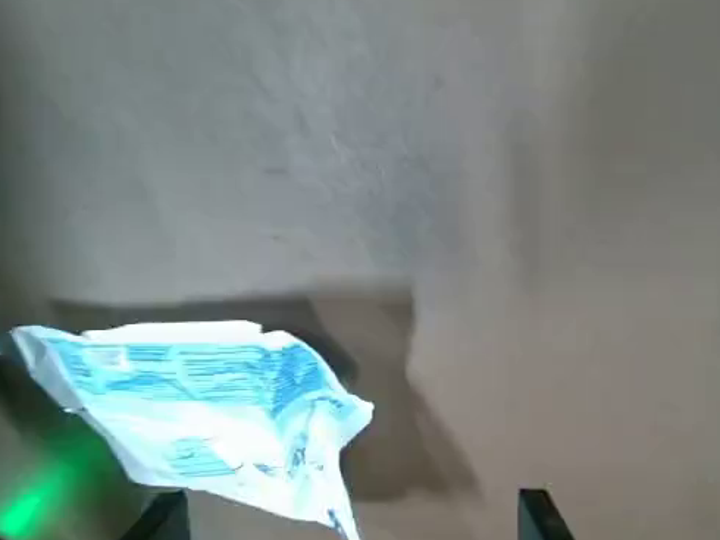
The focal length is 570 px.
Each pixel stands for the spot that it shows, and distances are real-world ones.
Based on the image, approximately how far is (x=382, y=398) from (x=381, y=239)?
0.282 ft

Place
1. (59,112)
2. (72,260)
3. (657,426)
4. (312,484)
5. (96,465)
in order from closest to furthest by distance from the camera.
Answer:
(657,426) < (59,112) < (312,484) < (72,260) < (96,465)

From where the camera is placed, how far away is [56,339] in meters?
0.31

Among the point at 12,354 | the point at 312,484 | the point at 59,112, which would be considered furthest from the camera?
the point at 12,354

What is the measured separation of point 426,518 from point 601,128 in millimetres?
226

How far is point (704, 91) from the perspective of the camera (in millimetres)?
147

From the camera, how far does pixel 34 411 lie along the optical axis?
43.0 centimetres

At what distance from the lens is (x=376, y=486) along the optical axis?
30.3 centimetres

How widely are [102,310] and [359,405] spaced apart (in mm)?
167

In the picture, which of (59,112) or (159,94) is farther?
(59,112)

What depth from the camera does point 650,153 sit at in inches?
6.31

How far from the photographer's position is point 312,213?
0.22 metres

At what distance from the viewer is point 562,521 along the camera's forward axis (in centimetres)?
11.7

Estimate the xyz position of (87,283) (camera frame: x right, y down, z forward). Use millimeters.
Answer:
(-146, 8, 312)

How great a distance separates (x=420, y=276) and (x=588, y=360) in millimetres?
70

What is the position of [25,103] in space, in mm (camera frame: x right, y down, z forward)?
(-145, -72, 257)

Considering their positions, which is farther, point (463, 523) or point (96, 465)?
point (96, 465)

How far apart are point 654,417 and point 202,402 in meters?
0.21

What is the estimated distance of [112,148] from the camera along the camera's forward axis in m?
0.25

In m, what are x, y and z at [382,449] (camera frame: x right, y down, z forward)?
(0.012, 0.091, 0.284)

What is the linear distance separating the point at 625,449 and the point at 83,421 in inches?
14.07

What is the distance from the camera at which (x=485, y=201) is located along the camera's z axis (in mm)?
190

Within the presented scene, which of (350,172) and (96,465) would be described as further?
(96,465)
